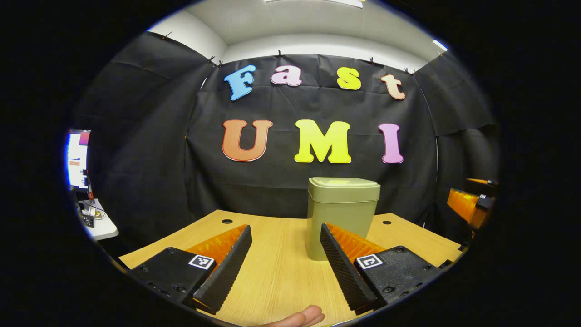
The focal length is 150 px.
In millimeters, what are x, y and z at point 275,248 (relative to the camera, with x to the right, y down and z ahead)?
(-44, 312, 417)

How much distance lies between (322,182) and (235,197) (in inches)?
23.42

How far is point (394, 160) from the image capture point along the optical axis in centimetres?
74.3

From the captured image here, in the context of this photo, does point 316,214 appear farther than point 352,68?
No

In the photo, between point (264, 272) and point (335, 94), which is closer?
point (264, 272)

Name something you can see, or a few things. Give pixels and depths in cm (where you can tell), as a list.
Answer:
- wooden table (276, 273): 28.6 cm
- olive-green desktop bin (341, 214): 32.0 cm
- small white table (98, 225)
- screen (77, 158)

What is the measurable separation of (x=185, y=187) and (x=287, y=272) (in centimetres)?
79.6

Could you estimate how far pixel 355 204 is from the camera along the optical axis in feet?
1.043

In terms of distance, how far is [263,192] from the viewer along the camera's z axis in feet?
2.591

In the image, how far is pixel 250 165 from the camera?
2.596 feet

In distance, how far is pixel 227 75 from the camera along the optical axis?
2.605ft

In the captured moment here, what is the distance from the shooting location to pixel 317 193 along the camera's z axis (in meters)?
0.337

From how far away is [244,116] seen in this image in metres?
0.808

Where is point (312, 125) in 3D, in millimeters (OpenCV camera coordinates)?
(145, -281, 825)

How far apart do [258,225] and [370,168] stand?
0.737 m

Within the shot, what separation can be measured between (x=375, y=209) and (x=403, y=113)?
0.886 meters

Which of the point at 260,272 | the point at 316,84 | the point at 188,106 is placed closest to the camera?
the point at 260,272

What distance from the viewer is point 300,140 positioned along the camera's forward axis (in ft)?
2.679
